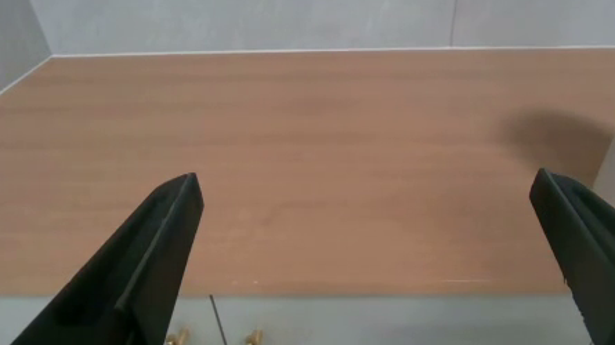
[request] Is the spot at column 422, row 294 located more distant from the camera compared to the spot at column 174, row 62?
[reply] No.
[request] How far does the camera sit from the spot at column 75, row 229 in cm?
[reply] 45.8 centimetres.
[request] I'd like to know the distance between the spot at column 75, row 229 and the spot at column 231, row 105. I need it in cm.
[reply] 30.3 centimetres.
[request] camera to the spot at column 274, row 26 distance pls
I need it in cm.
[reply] 86.4 centimetres.
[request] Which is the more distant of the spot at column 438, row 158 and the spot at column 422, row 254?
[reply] The spot at column 438, row 158.
